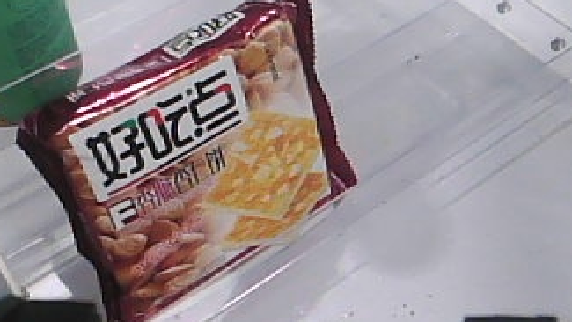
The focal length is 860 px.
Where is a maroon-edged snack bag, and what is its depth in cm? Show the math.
Location: (189, 161)
Opposite edges: (72, 225), (320, 92)
Span in pixels = sqrt((320 - 72)^2 + (225 - 92)^2) = 281 px
True span: about 13.3 cm
Distance = focal length * true span / span in pixels = 860 * 13.3 / 281 = 40.7 cm
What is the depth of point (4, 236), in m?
0.474
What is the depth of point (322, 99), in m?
0.426
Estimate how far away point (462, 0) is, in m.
0.582
